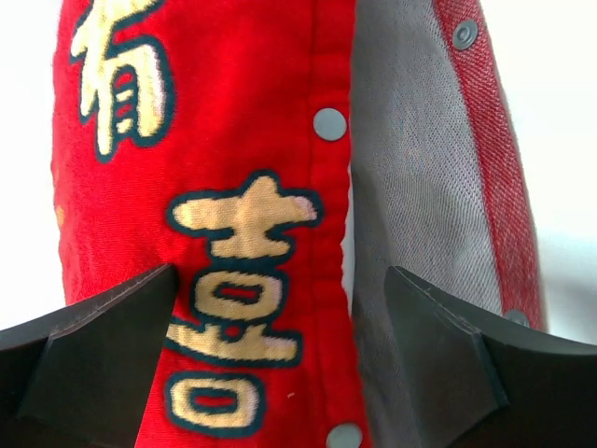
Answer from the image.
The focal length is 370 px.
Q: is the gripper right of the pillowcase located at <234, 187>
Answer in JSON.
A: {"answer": true}
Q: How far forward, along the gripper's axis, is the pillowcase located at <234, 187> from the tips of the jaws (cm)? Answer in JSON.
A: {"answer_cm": 1.8}
